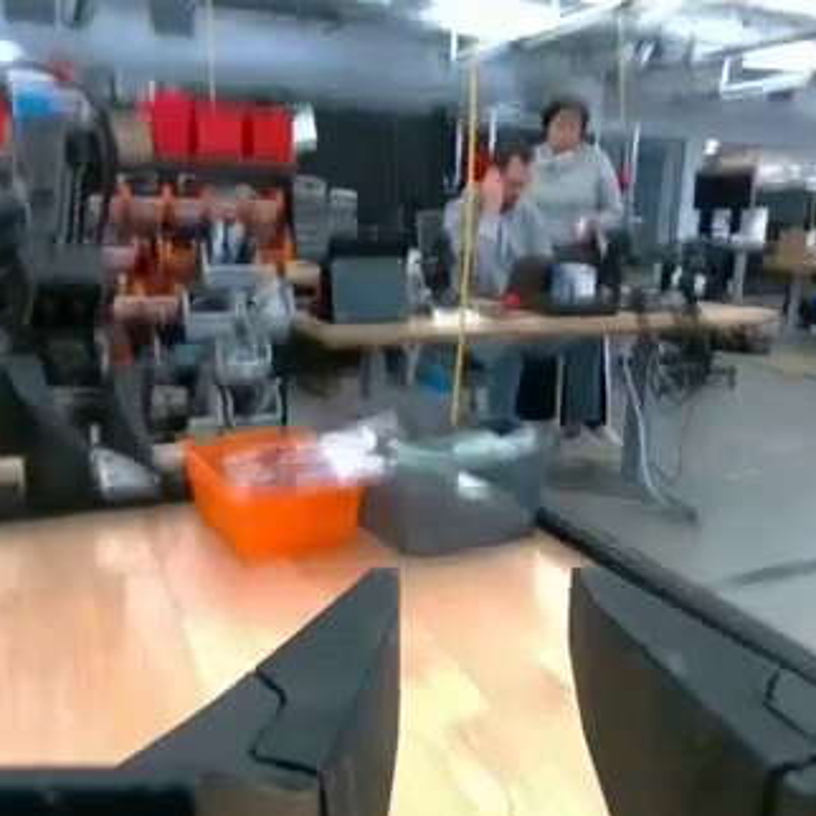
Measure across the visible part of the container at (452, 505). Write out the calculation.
Actual size: about 13.8 cm
Edges: (366, 496), (541, 500)
Size in the image = sqrt((541 - 366)^2 + (500 - 496)^2) = 175 px
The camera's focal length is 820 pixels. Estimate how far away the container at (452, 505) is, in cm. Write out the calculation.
Depth = focal length * actual size / size in the image = 820 * 13.8 / 175 = 64.7 cm
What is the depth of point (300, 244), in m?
2.570
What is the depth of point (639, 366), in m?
3.199
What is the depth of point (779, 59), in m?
5.236
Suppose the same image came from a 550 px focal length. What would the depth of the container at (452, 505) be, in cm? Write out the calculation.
Depth = focal length * actual size / size in the image = 550 * 13.8 / 175 = 43.4 cm
